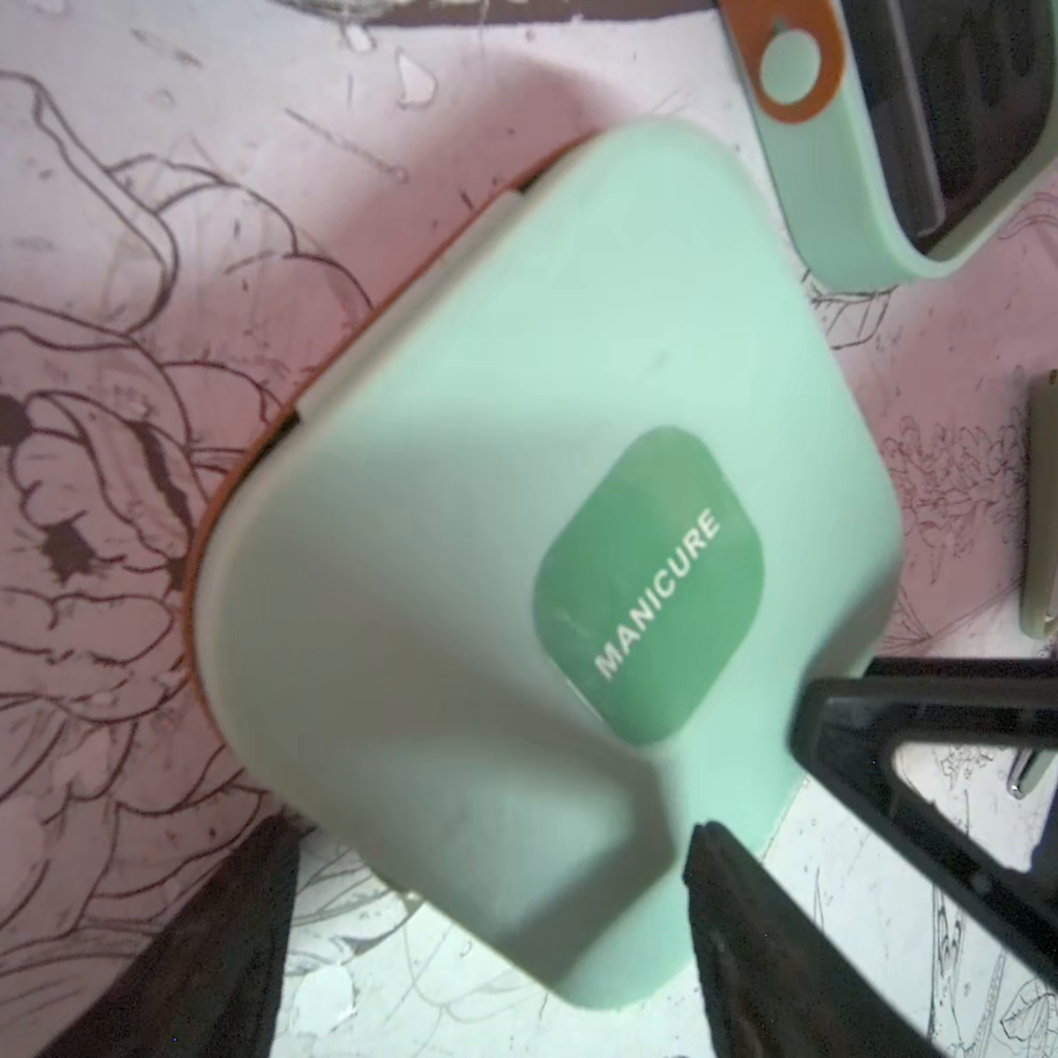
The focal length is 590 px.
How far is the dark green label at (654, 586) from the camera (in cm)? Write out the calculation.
True size ≈ 3.7 cm
Edges: (577, 686), (730, 489)
Apparent size = √((730 - 577)² + (686 - 489)²) = 249 px
Depth = focal length × true size / apparent size = 590 × 3.7 / 249 = 8.8 cm
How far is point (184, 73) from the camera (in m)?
0.077
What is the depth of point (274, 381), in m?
0.086
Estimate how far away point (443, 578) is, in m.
0.072
